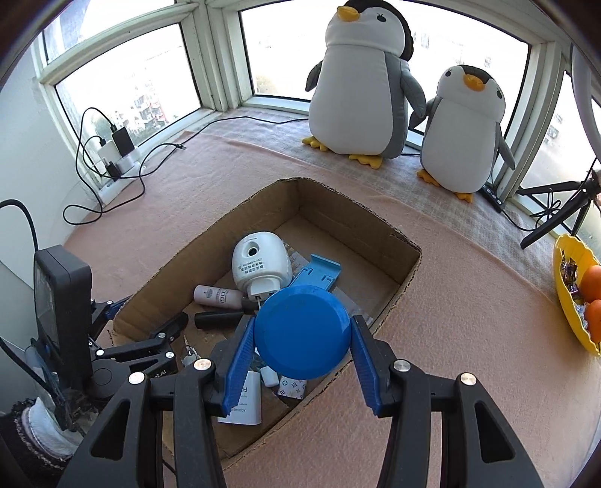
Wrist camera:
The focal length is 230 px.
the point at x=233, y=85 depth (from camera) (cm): 49
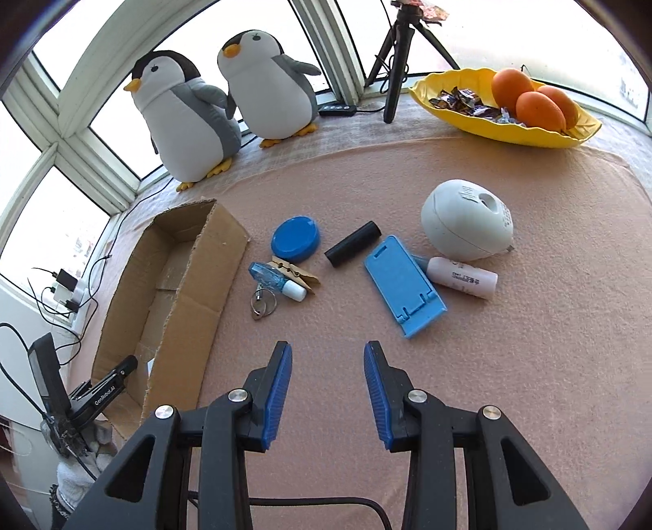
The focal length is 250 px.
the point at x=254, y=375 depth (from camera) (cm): 9
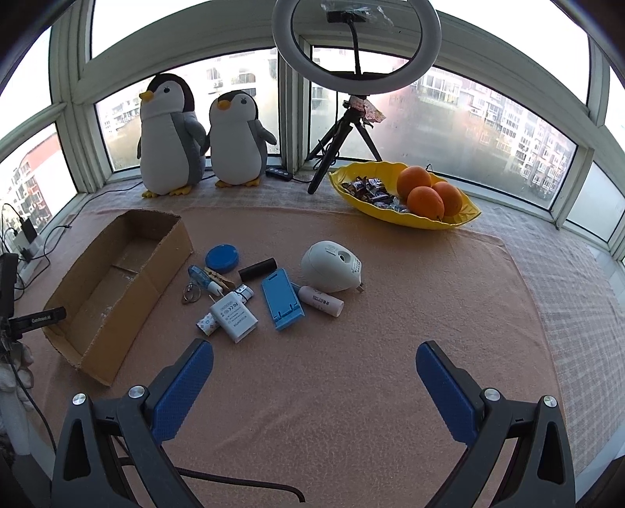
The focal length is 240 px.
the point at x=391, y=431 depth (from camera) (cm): 19
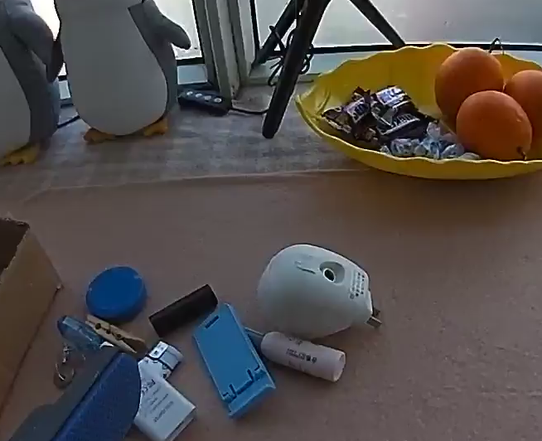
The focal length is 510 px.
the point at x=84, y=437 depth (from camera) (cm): 9
